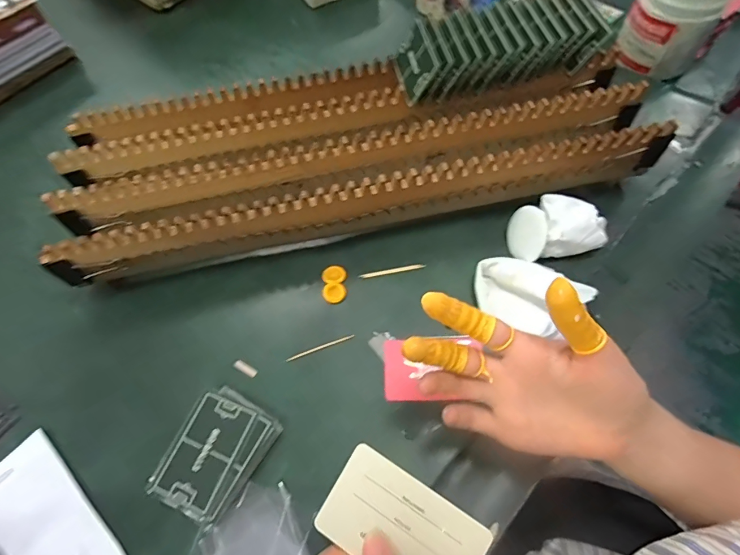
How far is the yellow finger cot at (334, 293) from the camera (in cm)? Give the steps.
Opposite edges: (321, 293), (347, 293)
True size: about 2.5 cm
Size in pixels = 347 - 321 = 26 px
Focal length: about 420 px
Depth = focal length * true size / size in pixels = 420 * 2.5 / 26 = 40.4 cm
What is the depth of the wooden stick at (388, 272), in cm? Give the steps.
Opposite edges: (359, 277), (425, 265)
True size: about 6.7 cm
Size in pixels = sqrt((425 - 359)^2 + (277 - 265)^2) = 67 px
Depth = focal length * true size / size in pixels = 420 * 6.7 / 67 = 42.0 cm
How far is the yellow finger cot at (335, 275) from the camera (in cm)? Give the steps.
Opposite edges: (321, 274), (347, 274)
True size: about 2.6 cm
Size in pixels = 347 - 321 = 26 px
Depth = focal length * true size / size in pixels = 420 * 2.6 / 26 = 42.0 cm
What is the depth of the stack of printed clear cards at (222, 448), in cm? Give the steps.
Opposite edges: (250, 401), (177, 510)
True size: about 10.7 cm
Size in pixels = sqrt((250 - 177)^2 + (510 - 401)^2) = 131 px
Depth = focal length * true size / size in pixels = 420 * 10.7 / 131 = 34.3 cm
